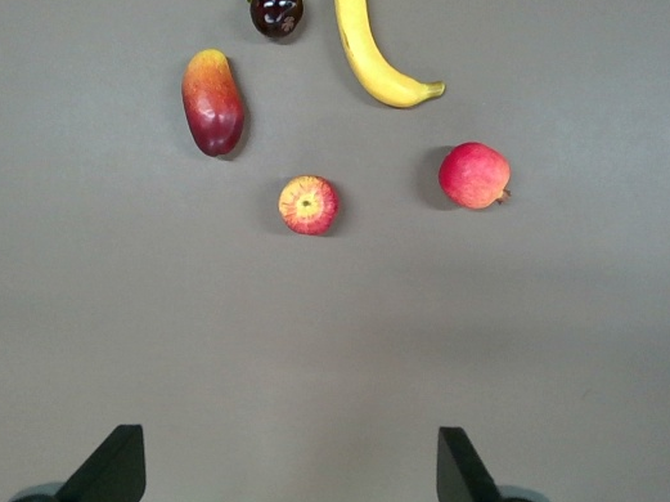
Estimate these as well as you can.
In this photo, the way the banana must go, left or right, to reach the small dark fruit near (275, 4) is left.
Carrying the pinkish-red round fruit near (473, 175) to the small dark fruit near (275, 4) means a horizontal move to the left in the frame.
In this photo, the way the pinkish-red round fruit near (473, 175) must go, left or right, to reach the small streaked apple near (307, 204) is left.
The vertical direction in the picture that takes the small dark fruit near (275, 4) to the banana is down.
